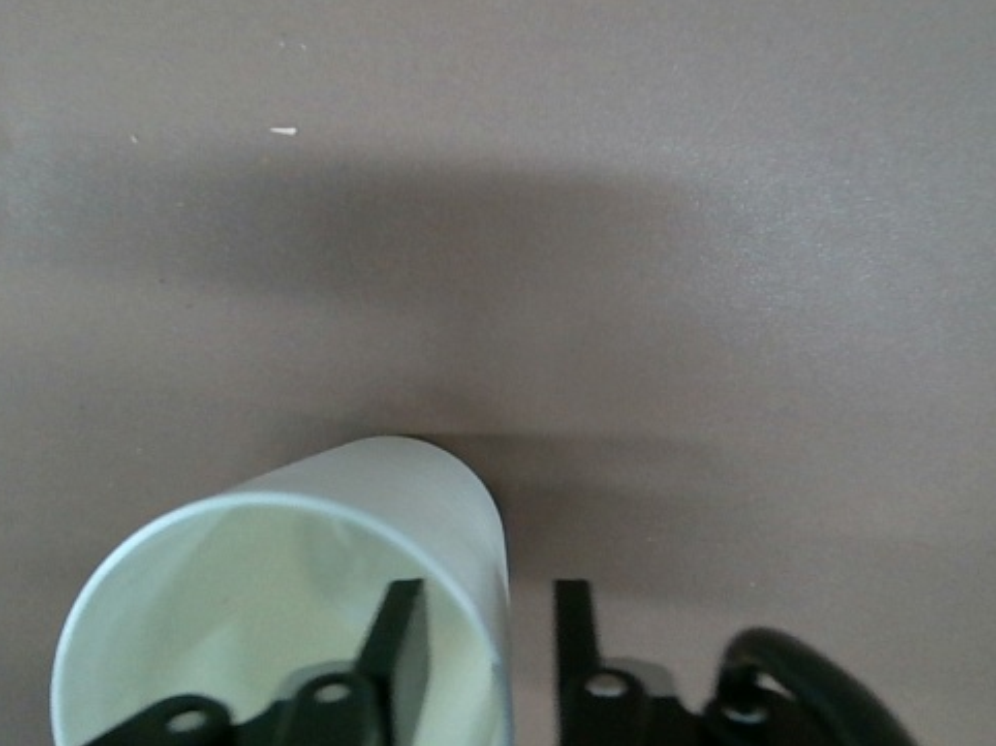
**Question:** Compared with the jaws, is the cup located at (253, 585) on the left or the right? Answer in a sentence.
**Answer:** Compared with the jaws, the cup located at (253, 585) is off to the left.

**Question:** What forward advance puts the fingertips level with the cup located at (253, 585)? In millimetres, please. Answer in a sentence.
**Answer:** The forward distance from the fingertips along the tool axis to the cup located at (253, 585) is 25mm.

